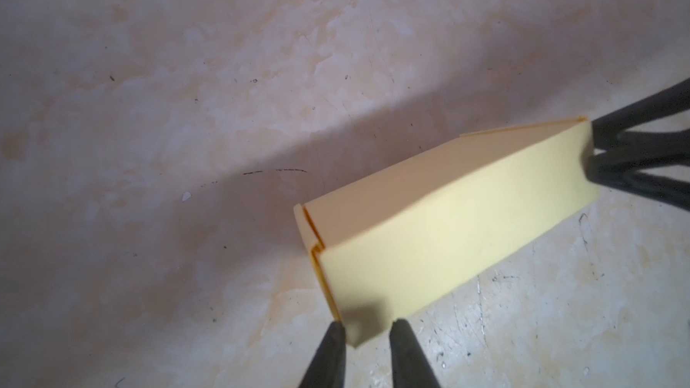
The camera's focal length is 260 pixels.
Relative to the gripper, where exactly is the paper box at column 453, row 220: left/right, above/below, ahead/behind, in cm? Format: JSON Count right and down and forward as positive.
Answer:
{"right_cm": 3.7, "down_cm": -2.7, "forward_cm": 3.0}
